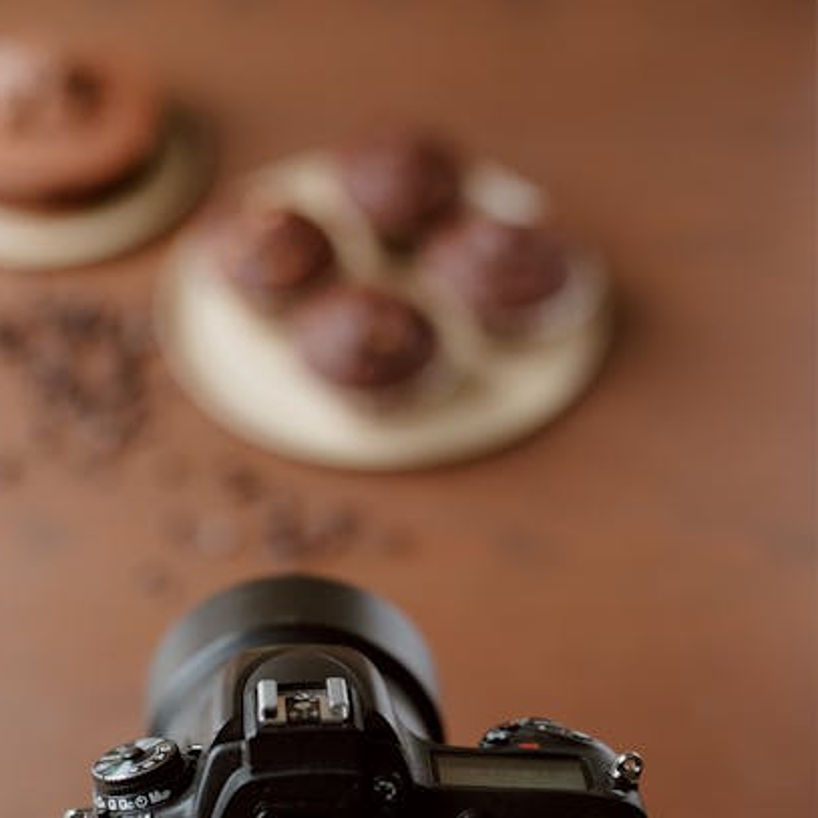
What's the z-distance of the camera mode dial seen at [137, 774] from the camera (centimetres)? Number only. 75.5
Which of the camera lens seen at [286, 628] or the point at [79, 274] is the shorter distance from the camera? camera lens seen at [286, 628]
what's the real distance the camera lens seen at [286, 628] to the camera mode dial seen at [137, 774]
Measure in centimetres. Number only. 11.5
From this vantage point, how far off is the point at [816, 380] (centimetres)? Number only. 119.0
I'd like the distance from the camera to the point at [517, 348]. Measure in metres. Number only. 1.195
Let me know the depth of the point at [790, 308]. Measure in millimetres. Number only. 1222
